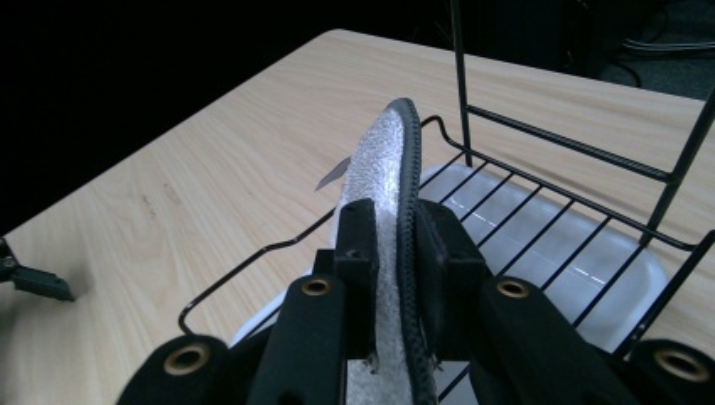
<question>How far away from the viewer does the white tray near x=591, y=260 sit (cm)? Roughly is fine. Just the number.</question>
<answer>17</answer>
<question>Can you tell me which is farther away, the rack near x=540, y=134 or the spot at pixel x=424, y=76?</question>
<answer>spot at pixel x=424, y=76</answer>
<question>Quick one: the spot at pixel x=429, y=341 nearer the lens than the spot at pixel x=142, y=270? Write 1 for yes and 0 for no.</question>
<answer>1</answer>
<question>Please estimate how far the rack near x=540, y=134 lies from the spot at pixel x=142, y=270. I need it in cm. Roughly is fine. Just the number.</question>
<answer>31</answer>
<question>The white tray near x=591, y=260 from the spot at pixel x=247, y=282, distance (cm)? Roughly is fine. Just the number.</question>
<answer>21</answer>
